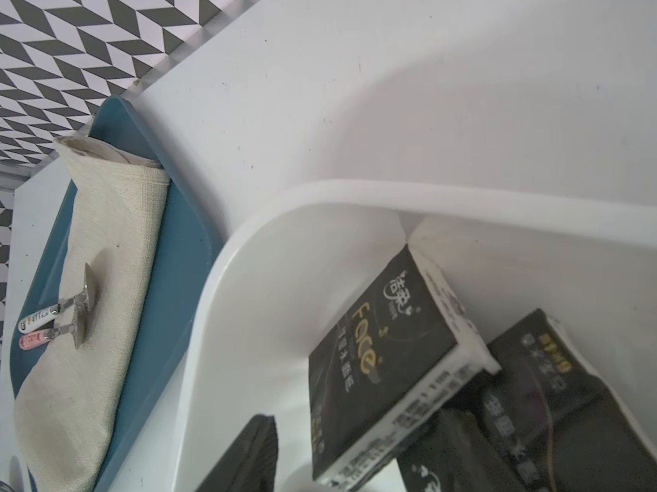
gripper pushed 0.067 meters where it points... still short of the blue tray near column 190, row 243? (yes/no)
Yes
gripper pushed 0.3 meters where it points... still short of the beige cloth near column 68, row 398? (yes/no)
No
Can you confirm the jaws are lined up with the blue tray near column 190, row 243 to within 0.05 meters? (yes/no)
No
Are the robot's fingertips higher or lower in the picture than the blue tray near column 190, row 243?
In the picture, the robot's fingertips appear lower than the blue tray near column 190, row 243.
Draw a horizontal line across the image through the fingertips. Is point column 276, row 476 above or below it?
Point column 276, row 476 appears below the fingertips in the image.
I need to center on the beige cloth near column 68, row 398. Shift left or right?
Left, as far as I can tell.
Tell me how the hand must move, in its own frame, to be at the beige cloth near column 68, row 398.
The gripper should go 0.215 meters to the left, 0.147 meters down and 0.122 meters forward.
